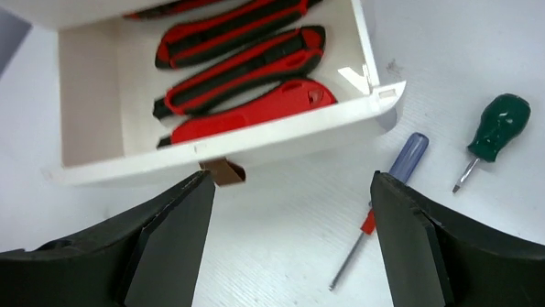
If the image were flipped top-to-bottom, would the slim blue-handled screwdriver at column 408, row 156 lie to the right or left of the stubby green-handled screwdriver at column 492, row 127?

left

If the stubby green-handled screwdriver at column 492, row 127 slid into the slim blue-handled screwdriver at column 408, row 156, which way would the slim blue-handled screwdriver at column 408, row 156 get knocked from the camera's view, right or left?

left

